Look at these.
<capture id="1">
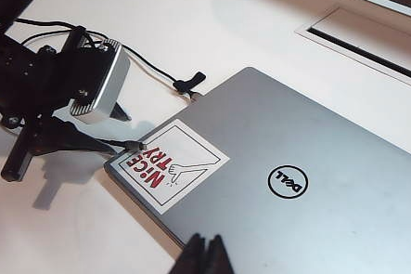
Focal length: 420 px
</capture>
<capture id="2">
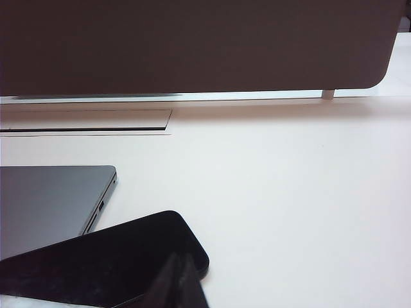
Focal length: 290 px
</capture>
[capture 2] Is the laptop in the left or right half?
left
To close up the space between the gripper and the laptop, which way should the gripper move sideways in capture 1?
right
